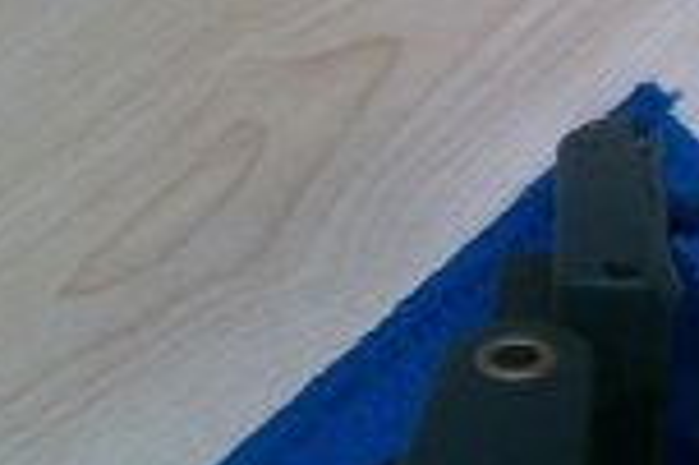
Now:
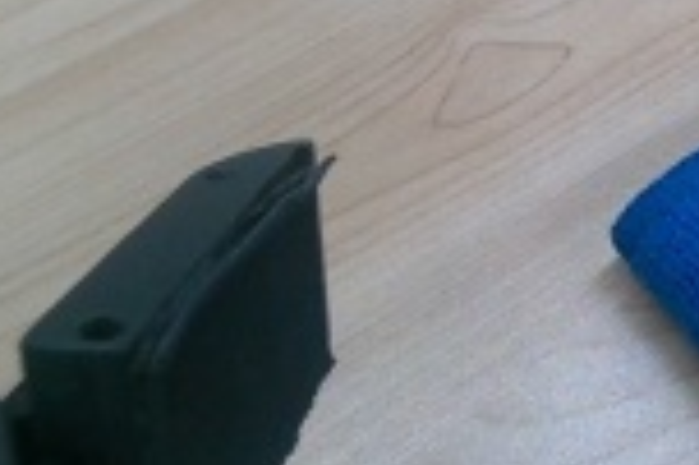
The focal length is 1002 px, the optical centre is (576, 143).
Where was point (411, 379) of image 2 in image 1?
out of view
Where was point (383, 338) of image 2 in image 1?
out of view
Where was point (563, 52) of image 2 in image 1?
out of view
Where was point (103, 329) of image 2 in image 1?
on the gripper
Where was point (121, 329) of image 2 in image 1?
on the gripper
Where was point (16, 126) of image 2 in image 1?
out of view
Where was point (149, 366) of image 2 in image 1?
on the gripper
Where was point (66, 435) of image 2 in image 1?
on the gripper
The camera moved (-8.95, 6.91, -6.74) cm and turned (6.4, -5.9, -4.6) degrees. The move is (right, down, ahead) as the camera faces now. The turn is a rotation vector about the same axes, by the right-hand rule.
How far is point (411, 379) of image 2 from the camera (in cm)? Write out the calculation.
In image 1: out of view, so can't triangulate
Depth: about 16.5 cm
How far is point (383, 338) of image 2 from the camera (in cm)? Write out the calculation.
In image 1: out of view, so can't triangulate
Depth: about 16.9 cm
